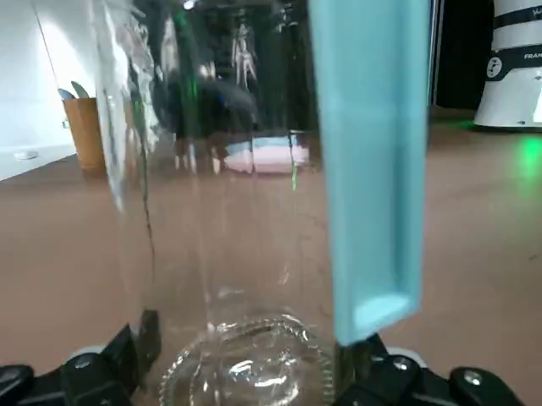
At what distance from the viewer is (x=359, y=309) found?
0.098m

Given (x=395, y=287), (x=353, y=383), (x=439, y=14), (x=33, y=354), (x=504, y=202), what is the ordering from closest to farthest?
(x=353, y=383) → (x=395, y=287) → (x=33, y=354) → (x=504, y=202) → (x=439, y=14)

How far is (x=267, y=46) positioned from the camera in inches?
7.56

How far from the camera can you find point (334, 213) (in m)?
0.088

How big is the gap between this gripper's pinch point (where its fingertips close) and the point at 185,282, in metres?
0.061

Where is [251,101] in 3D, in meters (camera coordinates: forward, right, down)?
(0.206, -0.013, -0.066)

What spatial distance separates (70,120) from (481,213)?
2.159 feet

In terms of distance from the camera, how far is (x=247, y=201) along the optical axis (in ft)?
0.726

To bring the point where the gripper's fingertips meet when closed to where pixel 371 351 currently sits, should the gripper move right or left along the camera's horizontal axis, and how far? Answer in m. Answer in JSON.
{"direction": "right", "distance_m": 0.041}

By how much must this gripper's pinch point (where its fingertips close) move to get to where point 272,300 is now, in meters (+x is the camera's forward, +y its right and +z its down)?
(0.033, 0.008, 0.003)

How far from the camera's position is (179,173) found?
0.216 metres

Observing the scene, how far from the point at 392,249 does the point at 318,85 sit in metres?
0.053

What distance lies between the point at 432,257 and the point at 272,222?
11.3 cm

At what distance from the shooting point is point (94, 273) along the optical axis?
0.802ft

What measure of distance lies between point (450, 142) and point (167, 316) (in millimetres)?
591

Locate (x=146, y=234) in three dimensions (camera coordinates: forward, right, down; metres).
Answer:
(0.222, -0.086, 0.018)

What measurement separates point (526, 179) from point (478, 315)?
0.277 meters

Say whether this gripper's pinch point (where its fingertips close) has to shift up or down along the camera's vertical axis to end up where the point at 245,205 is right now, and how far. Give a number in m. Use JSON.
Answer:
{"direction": "up", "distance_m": 0.052}

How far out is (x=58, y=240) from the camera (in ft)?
1.022

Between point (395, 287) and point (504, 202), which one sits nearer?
point (395, 287)

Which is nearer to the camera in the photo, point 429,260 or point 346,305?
point 346,305

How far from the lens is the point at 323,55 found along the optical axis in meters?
0.080

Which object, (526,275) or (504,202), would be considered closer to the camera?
(526,275)

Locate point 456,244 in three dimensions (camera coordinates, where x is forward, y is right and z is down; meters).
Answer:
(0.240, 0.135, 0.027)

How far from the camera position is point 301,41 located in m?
0.188

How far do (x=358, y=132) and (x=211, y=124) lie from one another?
14.1cm

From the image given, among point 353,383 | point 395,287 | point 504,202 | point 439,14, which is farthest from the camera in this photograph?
point 439,14
